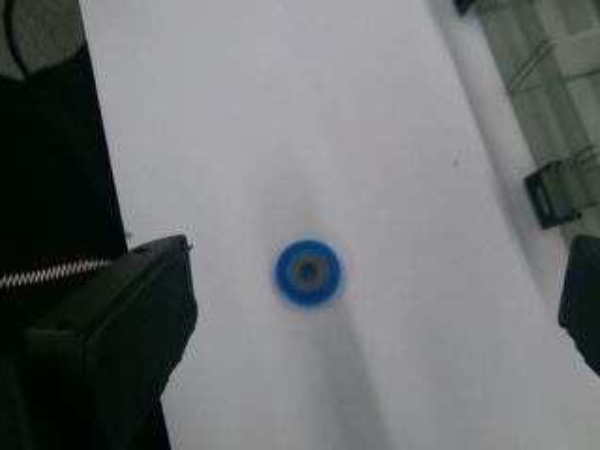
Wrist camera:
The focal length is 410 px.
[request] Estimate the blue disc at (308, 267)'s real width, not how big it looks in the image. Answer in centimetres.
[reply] ~2.9 cm.
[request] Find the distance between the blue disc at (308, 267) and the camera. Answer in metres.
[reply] ~0.186 m.
